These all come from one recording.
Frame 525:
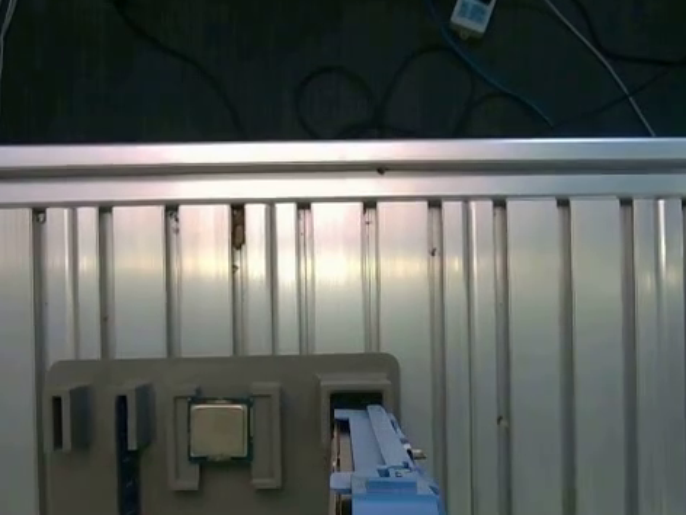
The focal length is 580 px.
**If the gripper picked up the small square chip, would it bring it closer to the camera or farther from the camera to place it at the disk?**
Closer.

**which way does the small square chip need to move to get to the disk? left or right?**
Right.

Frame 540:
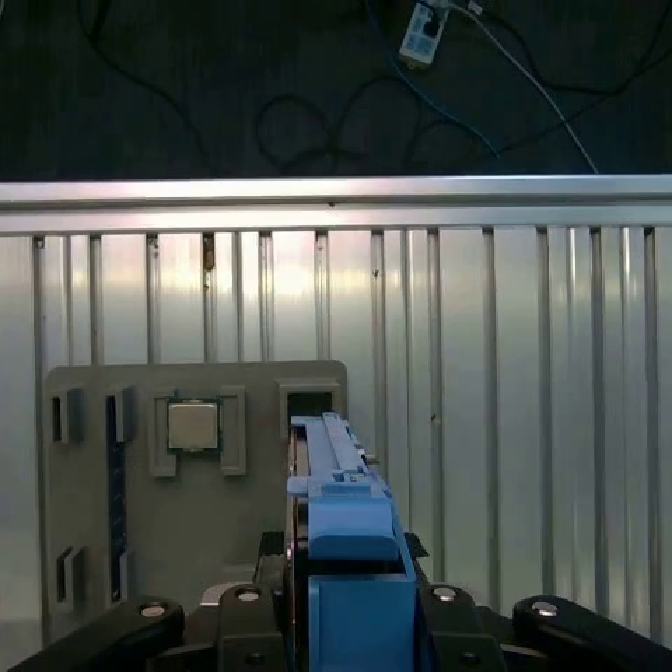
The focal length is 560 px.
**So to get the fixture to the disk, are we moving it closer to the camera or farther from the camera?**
Closer.

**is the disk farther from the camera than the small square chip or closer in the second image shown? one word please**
Closer.

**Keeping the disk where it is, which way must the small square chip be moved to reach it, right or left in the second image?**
Right.

